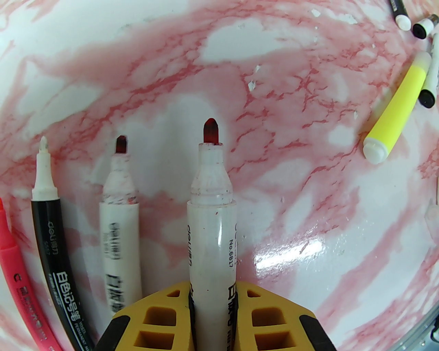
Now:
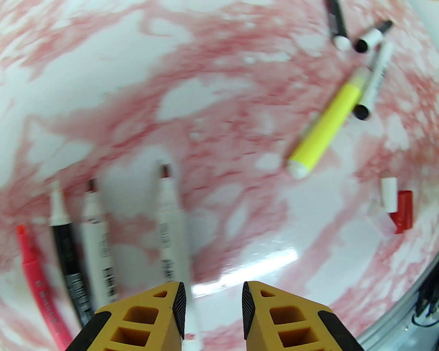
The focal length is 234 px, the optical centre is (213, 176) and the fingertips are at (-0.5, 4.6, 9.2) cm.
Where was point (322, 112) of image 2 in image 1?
[393, 90]
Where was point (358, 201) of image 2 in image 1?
[419, 200]
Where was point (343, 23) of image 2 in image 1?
[402, 3]
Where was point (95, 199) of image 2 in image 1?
[96, 167]
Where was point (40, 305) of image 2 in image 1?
[20, 304]
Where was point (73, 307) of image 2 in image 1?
[58, 314]
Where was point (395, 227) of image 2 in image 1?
out of view
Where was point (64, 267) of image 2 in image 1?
[47, 262]
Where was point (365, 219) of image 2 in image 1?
[422, 222]
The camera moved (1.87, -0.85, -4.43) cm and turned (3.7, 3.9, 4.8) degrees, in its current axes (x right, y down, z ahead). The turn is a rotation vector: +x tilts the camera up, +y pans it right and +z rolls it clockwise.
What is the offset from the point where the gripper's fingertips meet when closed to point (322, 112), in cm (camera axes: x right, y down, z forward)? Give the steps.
In image 1: (393, 90)
Lens distortion: too large to triangulate
Estimated depth ≈ 15.9 cm
Right of the camera ≈ 8.4 cm
Down from the camera ≈ -4.9 cm
From the fingertips = (right, down, depth) - fingertips = (8.4, -4.9, 15.9) - (-0.5, 4.6, 9.2) = (8.9, -9.5, 6.7) cm
Would closing now pinch that exact spot? no
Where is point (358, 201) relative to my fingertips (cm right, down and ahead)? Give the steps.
In image 1: (419, 200)
Lens distortion: too large to triangulate
Estimated depth ≈ 16.2 cm
Right of the camera ≈ 12.0 cm
Down from the camera ≈ 2.1 cm
From the fingertips = (right, down, depth) - fingertips = (12.0, 2.1, 16.2) - (-0.5, 4.6, 9.2) = (12.5, -2.5, 7.0) cm
Would closing now pinch that exact spot? no
